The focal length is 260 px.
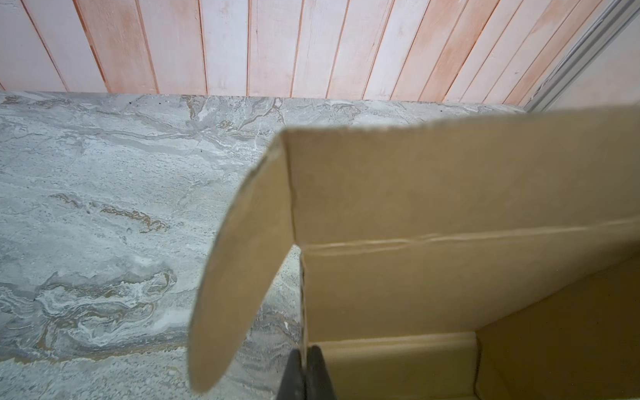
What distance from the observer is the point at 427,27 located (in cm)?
47.5

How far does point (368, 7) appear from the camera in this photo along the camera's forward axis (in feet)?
1.38

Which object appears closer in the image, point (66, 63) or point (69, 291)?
point (69, 291)

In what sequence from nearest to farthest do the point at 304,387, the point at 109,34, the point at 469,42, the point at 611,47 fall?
the point at 304,387 → the point at 109,34 → the point at 469,42 → the point at 611,47

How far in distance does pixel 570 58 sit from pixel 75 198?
932 millimetres

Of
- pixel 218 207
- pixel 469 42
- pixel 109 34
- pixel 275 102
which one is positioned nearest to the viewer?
pixel 218 207

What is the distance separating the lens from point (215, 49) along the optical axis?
0.39 metres

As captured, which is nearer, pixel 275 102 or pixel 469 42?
pixel 275 102

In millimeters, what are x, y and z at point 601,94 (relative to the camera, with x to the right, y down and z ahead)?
(595, -208, 603)

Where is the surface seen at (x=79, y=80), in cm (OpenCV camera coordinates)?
(-33.9, -15.6, 35.3)

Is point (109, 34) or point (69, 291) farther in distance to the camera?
point (109, 34)

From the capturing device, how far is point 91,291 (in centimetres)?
21.1

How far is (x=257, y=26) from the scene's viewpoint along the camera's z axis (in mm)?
385

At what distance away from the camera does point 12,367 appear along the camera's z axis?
16.9 cm

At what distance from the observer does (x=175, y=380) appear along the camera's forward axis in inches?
7.46

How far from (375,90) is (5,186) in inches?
21.44

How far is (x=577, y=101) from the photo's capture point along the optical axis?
0.64 m

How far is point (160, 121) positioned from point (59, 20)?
0.15m

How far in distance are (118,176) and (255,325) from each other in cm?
22.6

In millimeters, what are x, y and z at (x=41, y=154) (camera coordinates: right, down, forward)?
(-319, -49, 281)

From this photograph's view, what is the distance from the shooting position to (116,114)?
0.34 m

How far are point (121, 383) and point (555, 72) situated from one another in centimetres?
92.5

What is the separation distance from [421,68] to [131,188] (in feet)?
1.73
